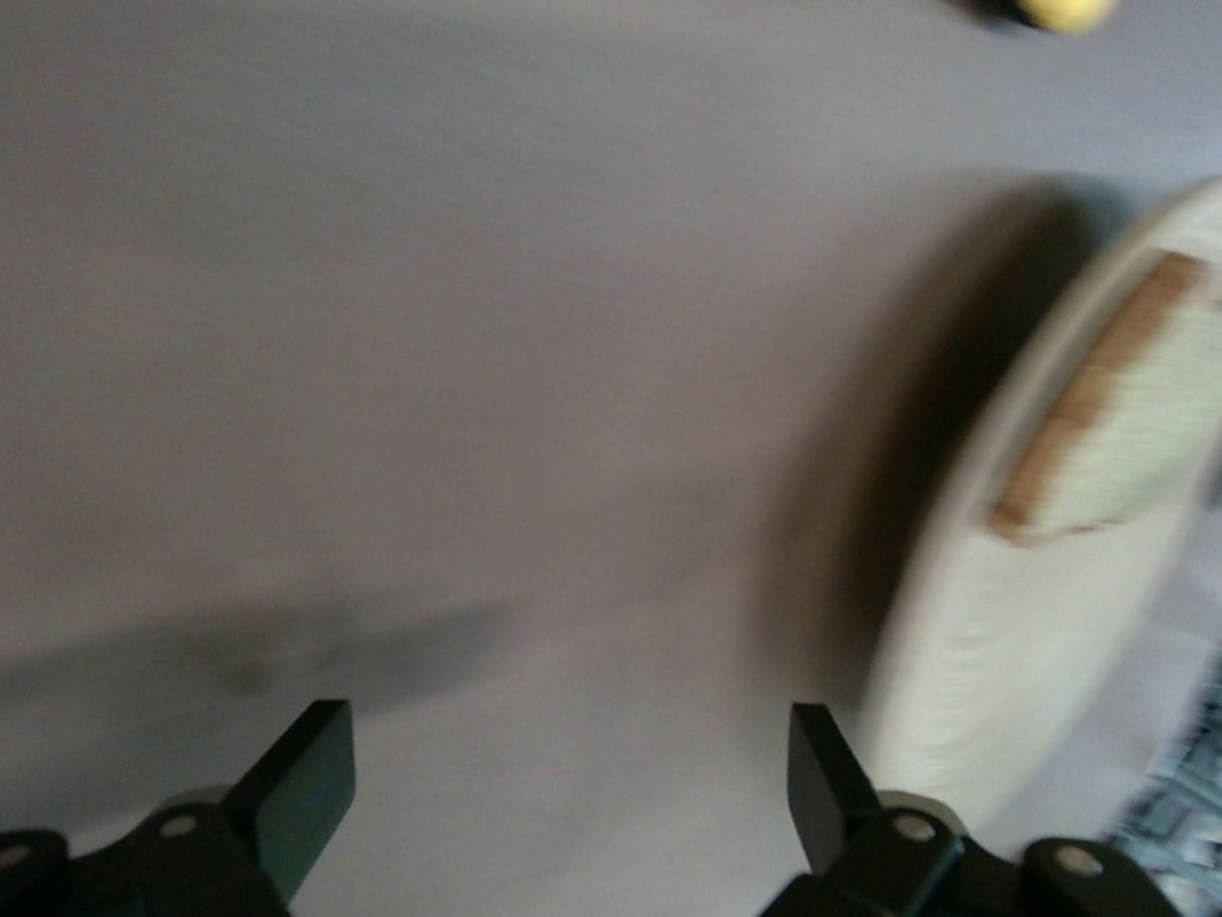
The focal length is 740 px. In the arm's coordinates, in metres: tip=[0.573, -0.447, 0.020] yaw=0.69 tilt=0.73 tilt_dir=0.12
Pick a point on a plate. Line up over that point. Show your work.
Plate: at (1003, 635)
Where the gripper would land: (511, 682)
Error right in the picture ~ 0.218 m
Error up in the picture ~ -0.077 m (measured parallel to the ground, though from here the point appears above the landing spot)
Picture right, in the arm's axes = (cos(yaw), sin(yaw)) = (cos(0.69), sin(0.69)) = (0.771, 0.637)
Picture up, in the arm's axes = (-sin(yaw), cos(yaw)) = (-0.637, 0.771)
Move = error right * picture right + error up * picture up = 0.218 * (0.771, 0.637) + (-0.077) * (-0.637, 0.771) = (0.217, 0.079) m
Goal = tip + move = (0.573, -0.447) + (0.217, 0.079) = (0.790, -0.368) m
Distance to move = sqrt(0.217**2 + 0.079**2) = 0.231 m
Lined up to begin with (within 0.02 m)? 0.231 >= 0.02, so no
